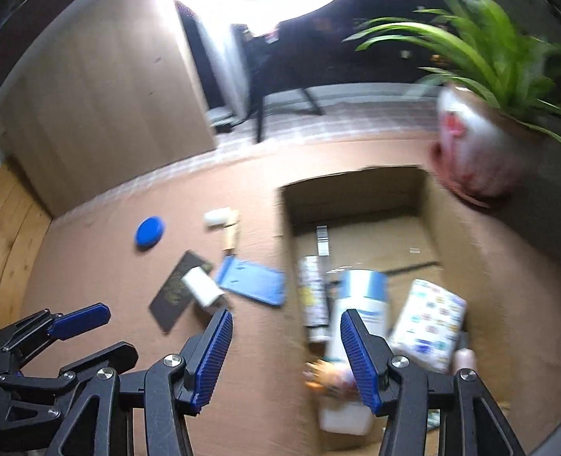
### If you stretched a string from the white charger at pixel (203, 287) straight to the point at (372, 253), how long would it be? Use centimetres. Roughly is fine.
Approximately 17 cm.

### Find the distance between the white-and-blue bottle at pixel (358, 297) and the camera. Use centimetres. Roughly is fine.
The depth is 19 cm.

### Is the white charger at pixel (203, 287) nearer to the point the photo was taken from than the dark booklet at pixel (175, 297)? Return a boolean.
True

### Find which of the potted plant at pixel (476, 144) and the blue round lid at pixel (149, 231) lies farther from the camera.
My answer is the blue round lid.

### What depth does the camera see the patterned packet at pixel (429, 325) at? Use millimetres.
About 156 mm from the camera.

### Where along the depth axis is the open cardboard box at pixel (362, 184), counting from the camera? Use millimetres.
It's 242 mm away.

